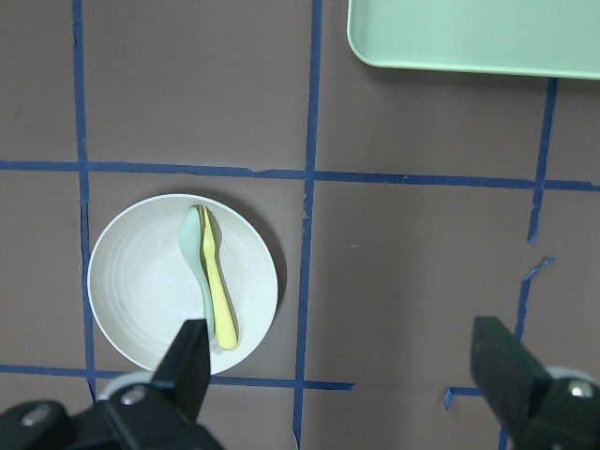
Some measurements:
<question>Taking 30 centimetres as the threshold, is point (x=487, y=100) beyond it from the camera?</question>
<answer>Yes</answer>
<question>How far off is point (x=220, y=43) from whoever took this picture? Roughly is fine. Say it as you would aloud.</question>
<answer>Forty-four centimetres</answer>
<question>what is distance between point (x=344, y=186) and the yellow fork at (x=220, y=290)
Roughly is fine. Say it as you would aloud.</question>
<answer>Seventeen centimetres</answer>
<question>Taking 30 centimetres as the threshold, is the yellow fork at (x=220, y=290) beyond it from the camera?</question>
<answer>Yes</answer>
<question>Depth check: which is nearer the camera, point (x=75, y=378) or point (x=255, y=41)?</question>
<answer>Point (x=255, y=41)</answer>
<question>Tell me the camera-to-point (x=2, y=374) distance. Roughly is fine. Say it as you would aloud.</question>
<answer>Fifty-one centimetres</answer>
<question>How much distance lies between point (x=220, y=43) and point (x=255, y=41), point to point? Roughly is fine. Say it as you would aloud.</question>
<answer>Three centimetres</answer>
